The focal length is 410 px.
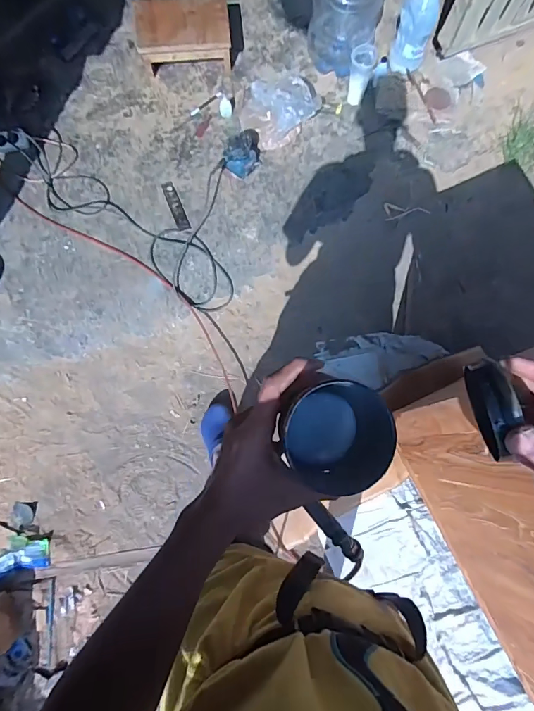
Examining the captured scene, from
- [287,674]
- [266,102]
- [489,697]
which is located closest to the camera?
[287,674]

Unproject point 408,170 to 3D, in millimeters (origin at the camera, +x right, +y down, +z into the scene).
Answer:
(513, -674, 1495)

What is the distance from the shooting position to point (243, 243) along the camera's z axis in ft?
4.571

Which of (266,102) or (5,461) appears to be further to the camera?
(266,102)

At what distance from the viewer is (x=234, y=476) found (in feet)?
1.122

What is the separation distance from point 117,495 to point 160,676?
1.043 m

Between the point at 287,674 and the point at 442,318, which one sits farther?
the point at 442,318

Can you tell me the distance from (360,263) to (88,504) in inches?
47.64

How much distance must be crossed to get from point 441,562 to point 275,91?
163.0cm

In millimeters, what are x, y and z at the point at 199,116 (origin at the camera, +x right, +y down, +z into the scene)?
(-244, -859, 1480)

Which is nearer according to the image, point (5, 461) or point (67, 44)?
point (5, 461)

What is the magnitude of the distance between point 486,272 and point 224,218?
3.177ft

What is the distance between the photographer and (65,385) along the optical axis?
1318 millimetres

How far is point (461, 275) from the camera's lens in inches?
58.96

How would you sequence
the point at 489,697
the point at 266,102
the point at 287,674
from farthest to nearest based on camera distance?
the point at 266,102
the point at 489,697
the point at 287,674

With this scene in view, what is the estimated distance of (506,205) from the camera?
5.083 ft

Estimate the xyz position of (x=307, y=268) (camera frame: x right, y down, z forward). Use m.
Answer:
(0.141, -0.304, 1.439)

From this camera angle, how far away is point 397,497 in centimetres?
131.3

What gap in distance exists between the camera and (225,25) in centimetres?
142.3

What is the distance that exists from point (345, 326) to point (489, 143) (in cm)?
89.0

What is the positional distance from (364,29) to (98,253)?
120.2cm

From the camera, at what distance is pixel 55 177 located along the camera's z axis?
1396 millimetres

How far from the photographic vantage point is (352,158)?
1.473 meters
